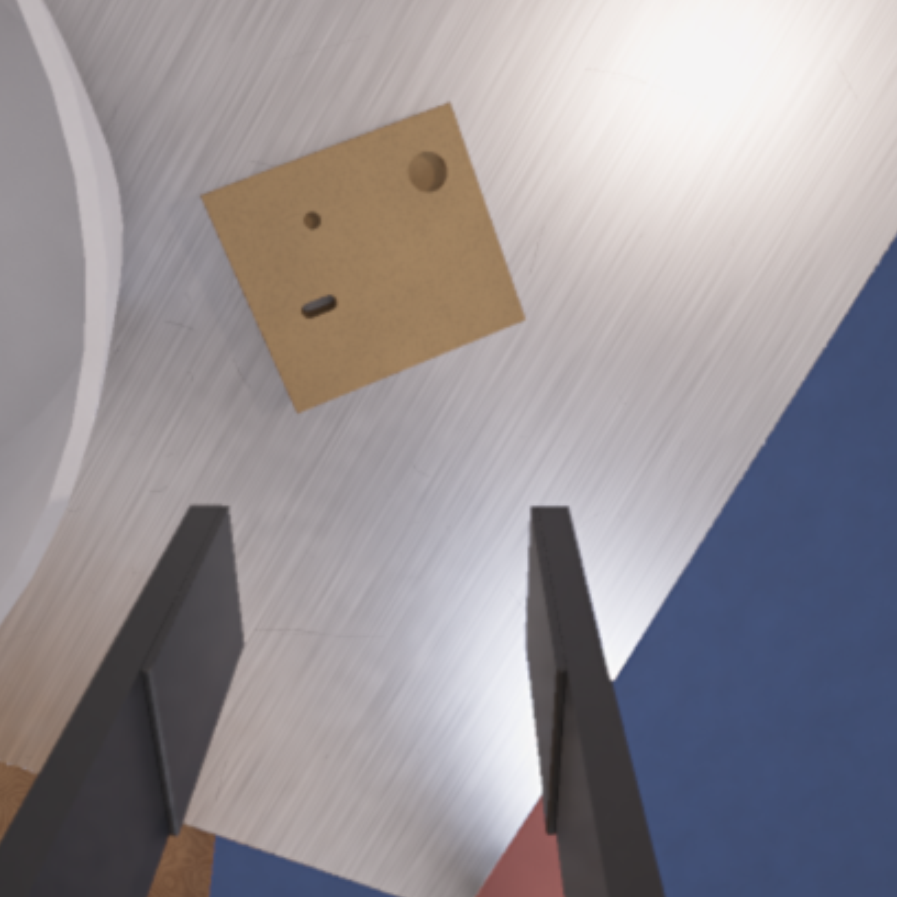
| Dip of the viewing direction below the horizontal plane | 70 deg |
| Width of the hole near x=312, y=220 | 0.2 in |
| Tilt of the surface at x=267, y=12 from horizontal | 0 deg |
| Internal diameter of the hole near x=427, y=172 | 0.5 in |
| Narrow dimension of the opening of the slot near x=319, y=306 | 0.2 in |
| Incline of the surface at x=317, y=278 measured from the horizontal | 0 deg |
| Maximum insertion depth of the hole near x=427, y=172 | 0.2 in |
